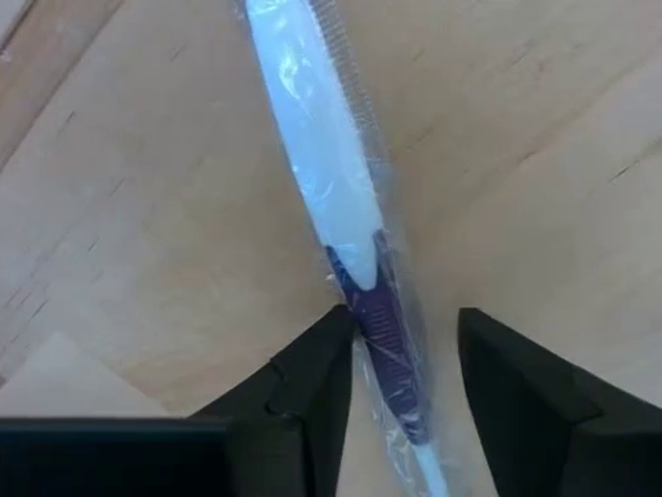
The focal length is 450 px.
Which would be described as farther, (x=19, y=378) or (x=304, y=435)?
(x=19, y=378)

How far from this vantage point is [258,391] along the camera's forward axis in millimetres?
65

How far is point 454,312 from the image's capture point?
105mm

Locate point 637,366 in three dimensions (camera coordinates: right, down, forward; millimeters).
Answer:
(81, 31, 111)

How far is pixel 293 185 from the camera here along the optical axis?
0.093 metres

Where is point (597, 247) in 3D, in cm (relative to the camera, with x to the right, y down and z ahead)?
(6.1, 0.0, 9.8)

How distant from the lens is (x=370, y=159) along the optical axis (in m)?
0.090

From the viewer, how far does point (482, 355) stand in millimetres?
82

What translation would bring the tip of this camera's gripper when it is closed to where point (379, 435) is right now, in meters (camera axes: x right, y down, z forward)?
(-0.004, 0.030, 0.011)

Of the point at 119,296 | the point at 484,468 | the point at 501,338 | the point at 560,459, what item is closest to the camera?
the point at 560,459

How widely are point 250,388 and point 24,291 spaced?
0.233 ft

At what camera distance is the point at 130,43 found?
0.084 meters

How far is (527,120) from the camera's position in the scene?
0.087m

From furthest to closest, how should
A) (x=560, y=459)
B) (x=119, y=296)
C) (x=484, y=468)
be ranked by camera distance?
(x=484, y=468) → (x=119, y=296) → (x=560, y=459)

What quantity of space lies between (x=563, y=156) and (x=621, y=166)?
1.3cm

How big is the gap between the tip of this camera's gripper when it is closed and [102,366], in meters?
0.075

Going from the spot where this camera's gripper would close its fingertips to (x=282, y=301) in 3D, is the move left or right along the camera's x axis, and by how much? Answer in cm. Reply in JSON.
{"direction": "left", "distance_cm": 2.9}

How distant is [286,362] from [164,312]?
0.046 metres

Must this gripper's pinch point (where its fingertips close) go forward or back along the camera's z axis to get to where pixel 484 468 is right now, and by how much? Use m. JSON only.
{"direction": "forward", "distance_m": 0.019}

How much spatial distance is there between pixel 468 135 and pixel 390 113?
0.054 ft

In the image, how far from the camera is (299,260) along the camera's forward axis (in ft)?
0.331

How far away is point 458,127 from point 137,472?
0.257 ft

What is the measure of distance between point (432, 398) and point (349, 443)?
2.7 cm

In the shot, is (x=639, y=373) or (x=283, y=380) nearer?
(x=283, y=380)

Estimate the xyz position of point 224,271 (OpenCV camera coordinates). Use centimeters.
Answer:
(-2.4, 0.5, 10.3)

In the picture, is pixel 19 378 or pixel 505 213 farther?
pixel 19 378

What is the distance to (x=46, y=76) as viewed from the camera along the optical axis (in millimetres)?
87
